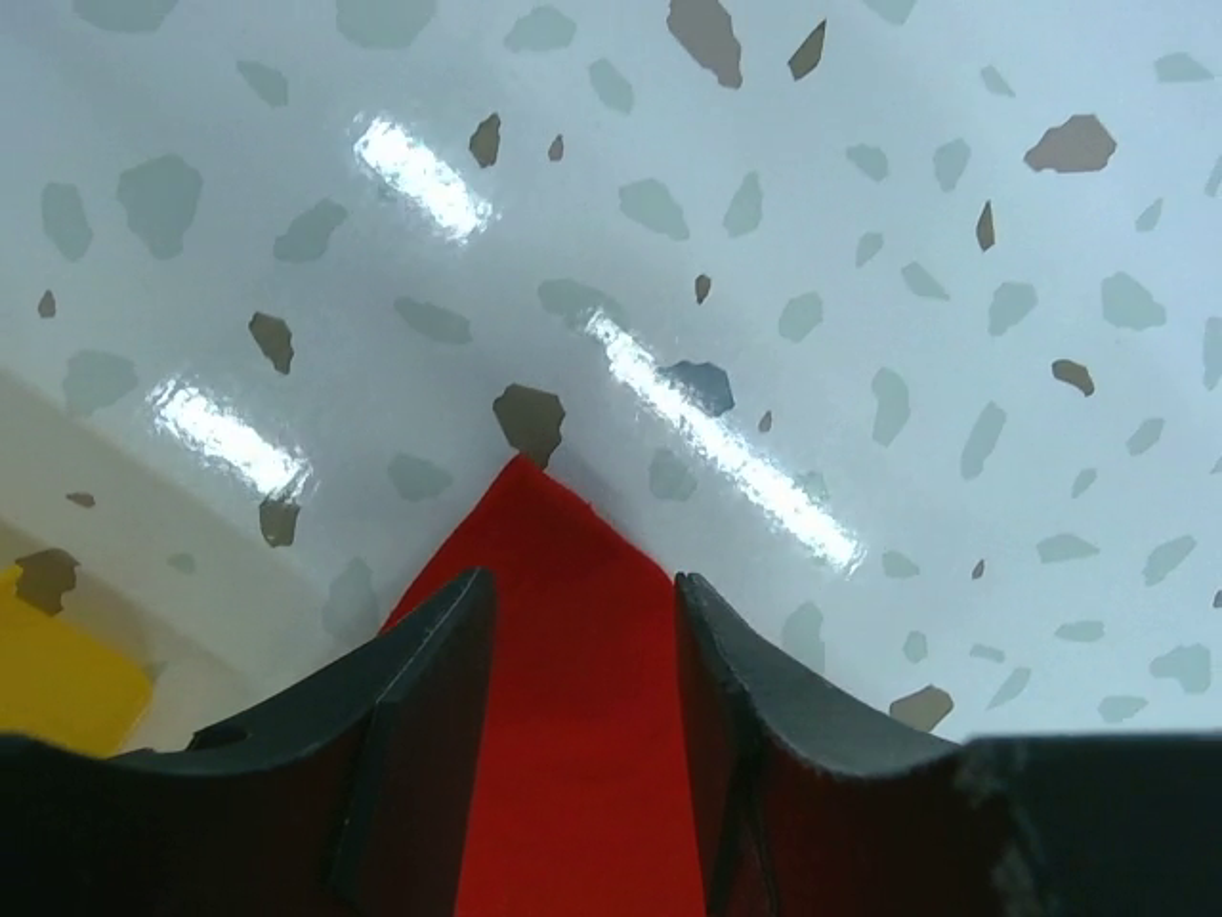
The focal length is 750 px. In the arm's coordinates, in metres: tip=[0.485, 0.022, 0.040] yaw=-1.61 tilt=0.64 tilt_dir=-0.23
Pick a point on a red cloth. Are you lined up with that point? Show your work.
Red cloth: at (579, 831)
Spot straight below the gripper: (571, 546)
Gap right in the picture ~ 0.002 m
Gap up in the picture ~ -0.079 m
Picture right, in the arm's axes = (cos(yaw), sin(yaw)) = (cos(-1.61), sin(-1.61)) = (-0.039, -0.999)
Picture up, in the arm's axes = (-sin(yaw), cos(yaw)) = (0.999, -0.039)
Move = gap right * picture right + gap up * picture up = 0.002 * (-0.039, -0.999) + (-0.079) * (0.999, -0.039) = (-0.079, 0.001) m
Target = tip + move = (0.485, 0.022) + (-0.079, 0.001) = (0.406, 0.023) m
Length of the move = sqrt((-0.079)**2 + 0.001**2) = 0.079 m
Lined up (within 0.02 m)? 0.079 >= 0.02, so no
